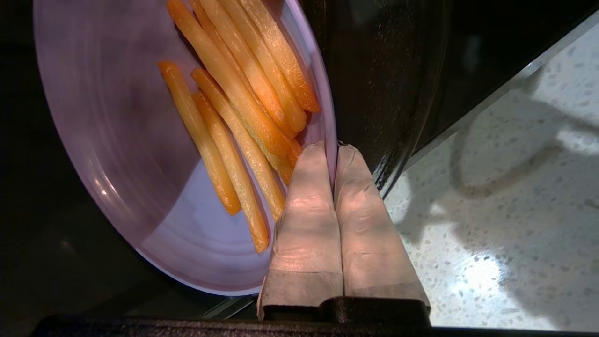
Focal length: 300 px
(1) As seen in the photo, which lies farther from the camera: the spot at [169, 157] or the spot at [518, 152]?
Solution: spot at [169, 157]
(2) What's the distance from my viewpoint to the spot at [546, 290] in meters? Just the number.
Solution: 0.151
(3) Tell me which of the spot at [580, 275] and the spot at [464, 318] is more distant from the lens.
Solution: spot at [464, 318]
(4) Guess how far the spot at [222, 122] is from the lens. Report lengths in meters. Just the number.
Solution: 0.166
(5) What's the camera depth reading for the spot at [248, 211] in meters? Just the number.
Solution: 0.161
